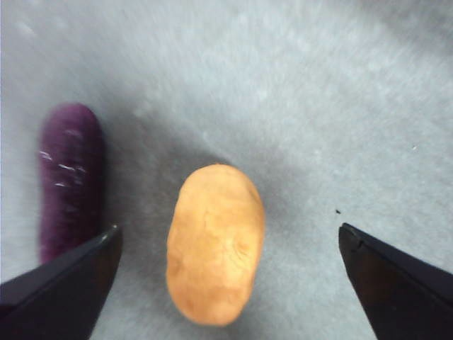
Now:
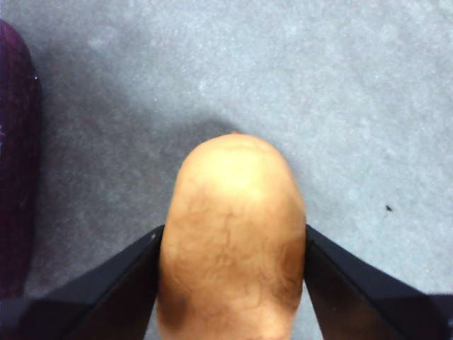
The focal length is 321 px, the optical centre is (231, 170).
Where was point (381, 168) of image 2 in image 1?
[331, 184]
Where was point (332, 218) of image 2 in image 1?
[297, 220]
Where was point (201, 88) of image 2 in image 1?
[204, 136]
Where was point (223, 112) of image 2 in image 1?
[219, 151]
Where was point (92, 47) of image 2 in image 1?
[135, 116]
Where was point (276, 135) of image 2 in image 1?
[255, 164]
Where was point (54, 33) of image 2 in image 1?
[113, 108]
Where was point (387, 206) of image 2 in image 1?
[337, 210]
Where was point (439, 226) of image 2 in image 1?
[378, 224]
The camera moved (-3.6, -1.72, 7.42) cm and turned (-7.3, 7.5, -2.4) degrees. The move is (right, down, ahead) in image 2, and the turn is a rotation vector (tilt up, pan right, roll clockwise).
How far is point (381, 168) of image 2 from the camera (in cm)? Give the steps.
Match in image 1: (331, 184)
Lens distortion: small
Corrected for the turn = (331, 184) rotated by (7.3, -7.5, 2.4) degrees = (287, 146)
Shift in x = 287 − 381 = -94 px
Pixels from centre = 287 − 231 = 56 px
Depth = (focal length × move right − pixels from centre × move ahead) ÷ shift = (321 × (-3.6) − 56 × 7.42) ÷ (-94) = (-1155.6 − 415.52) ÷ (-94) = -1571.12 ÷ (-94) = 16.7 cm
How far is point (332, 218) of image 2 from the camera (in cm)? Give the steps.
Match in image 1: (297, 220)
Lens distortion: small
Corrected for the turn = (297, 220) rotated by (7.3, -7.5, 2.4) degrees = (252, 180)
Shift in x = 252 − 332 = -80 px
Pixels from centre = 252 − 231 = 21 px
Depth = (focal length × move right − pixels from centre × move ahead) ÷ shift = (321 × (-3.6) − 21 × 7.42) ÷ (-80) = (-1155.6 − 155.82) ÷ (-80) = -1311.42 ÷ (-80) = 16.4 cm
